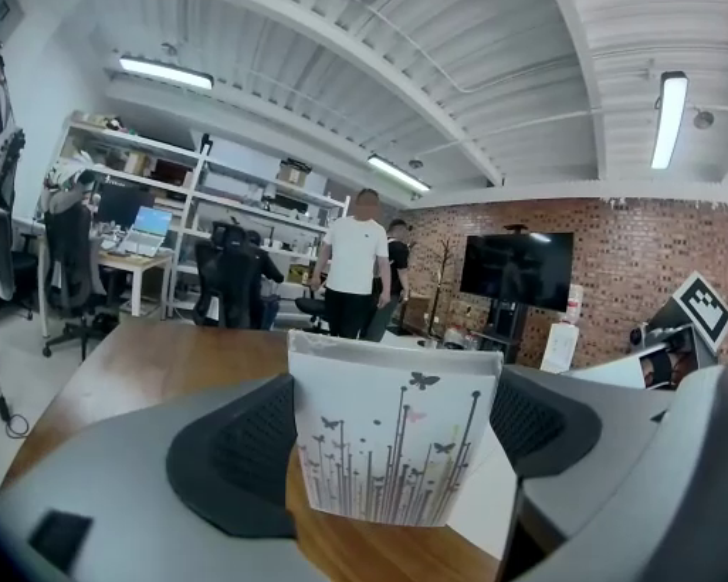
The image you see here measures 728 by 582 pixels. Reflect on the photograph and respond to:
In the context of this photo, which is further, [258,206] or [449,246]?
[449,246]

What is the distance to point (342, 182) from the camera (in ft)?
12.045

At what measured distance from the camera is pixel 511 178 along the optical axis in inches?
102.66

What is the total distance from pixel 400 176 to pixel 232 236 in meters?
2.495

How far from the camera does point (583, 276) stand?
177.8 cm

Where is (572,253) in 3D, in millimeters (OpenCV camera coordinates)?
(1781, -269, 1317)

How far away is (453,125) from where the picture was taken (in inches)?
72.99

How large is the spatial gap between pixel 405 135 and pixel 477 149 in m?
1.022

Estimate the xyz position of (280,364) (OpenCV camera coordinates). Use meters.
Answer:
(-0.256, 0.225, 0.642)

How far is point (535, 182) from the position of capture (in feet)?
7.445

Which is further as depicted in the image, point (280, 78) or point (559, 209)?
point (559, 209)

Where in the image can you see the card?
(392, 449)

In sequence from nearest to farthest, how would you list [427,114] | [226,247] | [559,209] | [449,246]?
1. [226,247]
2. [427,114]
3. [559,209]
4. [449,246]

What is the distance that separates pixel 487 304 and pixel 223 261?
9.405 feet

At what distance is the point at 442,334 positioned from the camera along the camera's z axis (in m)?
3.449

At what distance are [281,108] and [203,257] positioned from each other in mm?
2387

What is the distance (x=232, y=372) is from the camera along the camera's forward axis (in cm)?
52.5

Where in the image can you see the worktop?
[158,358]

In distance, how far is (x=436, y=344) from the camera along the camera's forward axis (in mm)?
2854
